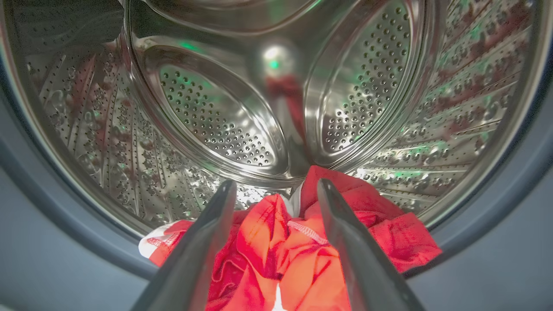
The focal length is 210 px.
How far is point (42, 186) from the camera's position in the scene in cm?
12.6

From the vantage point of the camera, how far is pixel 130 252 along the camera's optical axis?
166 millimetres

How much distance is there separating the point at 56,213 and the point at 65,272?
3.8 centimetres

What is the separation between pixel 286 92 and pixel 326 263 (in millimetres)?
291

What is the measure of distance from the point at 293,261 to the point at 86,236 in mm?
152

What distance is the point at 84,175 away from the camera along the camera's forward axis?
0.532 ft

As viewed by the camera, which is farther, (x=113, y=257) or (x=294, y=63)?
(x=294, y=63)

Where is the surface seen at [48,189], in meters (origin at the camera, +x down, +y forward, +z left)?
(0.026, 0.130, 0.150)

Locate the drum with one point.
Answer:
(216,121)

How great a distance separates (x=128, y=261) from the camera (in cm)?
16.1

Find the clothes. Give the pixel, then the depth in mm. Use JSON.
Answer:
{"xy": [268, 250], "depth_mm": 166}

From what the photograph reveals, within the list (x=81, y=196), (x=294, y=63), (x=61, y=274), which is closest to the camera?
(x=61, y=274)

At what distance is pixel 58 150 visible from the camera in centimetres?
14.3

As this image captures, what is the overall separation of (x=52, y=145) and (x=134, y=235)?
0.092 meters

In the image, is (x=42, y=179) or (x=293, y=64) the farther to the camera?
(x=293, y=64)

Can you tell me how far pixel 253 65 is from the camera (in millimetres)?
358

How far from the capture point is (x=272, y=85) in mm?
374

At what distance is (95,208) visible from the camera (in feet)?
0.526

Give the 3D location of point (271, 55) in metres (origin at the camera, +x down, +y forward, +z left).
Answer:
(-0.156, 0.349, 0.009)
